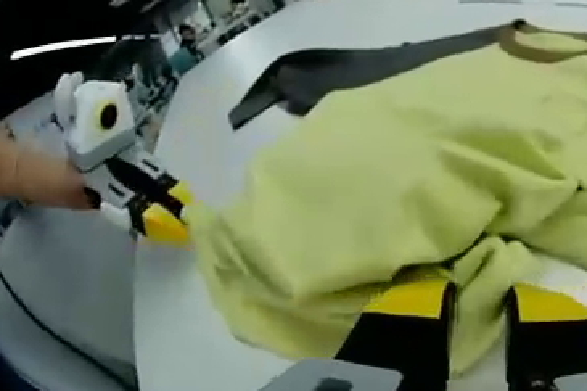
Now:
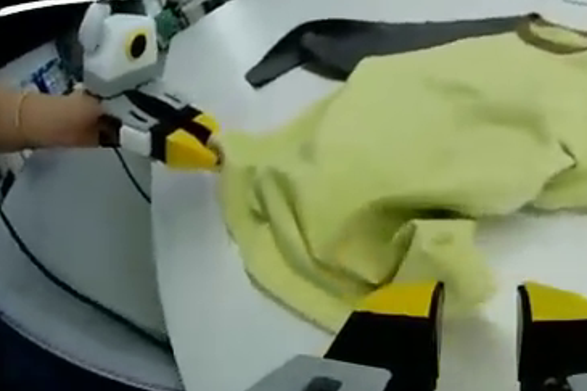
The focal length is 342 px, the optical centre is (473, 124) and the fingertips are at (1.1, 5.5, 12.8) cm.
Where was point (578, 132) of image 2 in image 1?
[577, 152]
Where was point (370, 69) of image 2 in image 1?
[333, 103]
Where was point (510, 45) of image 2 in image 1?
[492, 59]
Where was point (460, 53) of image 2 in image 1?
[435, 75]
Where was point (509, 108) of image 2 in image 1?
[489, 132]
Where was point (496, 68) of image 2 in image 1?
[474, 87]
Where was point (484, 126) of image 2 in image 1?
[463, 155]
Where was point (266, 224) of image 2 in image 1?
[238, 278]
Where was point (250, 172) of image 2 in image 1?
[220, 230]
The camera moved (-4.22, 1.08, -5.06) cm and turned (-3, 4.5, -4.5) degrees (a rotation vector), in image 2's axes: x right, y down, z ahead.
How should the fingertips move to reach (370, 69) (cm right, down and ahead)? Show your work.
Same point in image 1: (333, 103)
Lens distortion: small
Corrected for the turn = (333, 103) rotated by (3, -4.5, 4.5) degrees = (303, 71)
Disparity in x = 303 - 370 = -67 px
Pixels from centre = 303 - 473 = -170 px
Depth = (focal length * move right - pixels from centre * move ahead) / disparity = (342 * (-4.22) - (-170) * (-5.06)) / (-67) = (-1443.24 - 860.2) / (-67) = -2303.44 / (-67) = 34.4 cm
Right of the camera: about -10.8 cm
Down from the camera: about -5.7 cm
From the fingertips = (right, down, depth) - fingertips = (-10.8, -5.7, 34.4) - (1.1, 5.5, 12.8) = (-11.9, -11.2, 21.6) cm
Between the fingers? no
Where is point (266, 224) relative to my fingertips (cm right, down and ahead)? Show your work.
Same point in image 1: (238, 278)
Lens distortion: too large to triangulate
Estimated depth: about 19.7 cm
Right of the camera: about -14.3 cm
Down from the camera: about 6.9 cm
From the fingertips = (right, down, depth) - fingertips = (-14.3, 6.9, 19.7) - (1.1, 5.5, 12.8) = (-15.4, 1.4, 6.9) cm
Between the fingers? no
